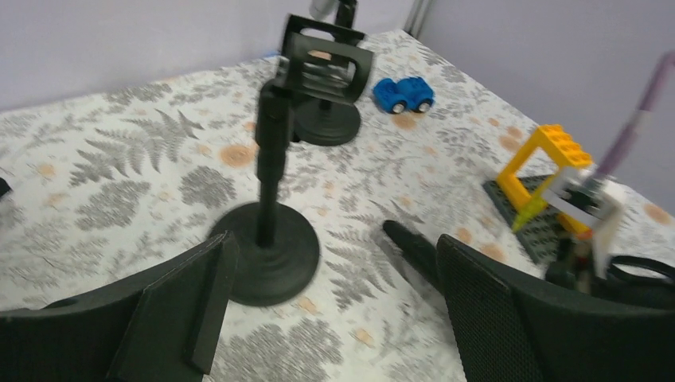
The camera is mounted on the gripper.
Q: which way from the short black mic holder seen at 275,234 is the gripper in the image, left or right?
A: Right
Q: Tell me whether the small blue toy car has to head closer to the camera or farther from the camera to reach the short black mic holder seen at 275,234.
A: Closer
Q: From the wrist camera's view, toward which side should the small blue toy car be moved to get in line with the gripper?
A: Left
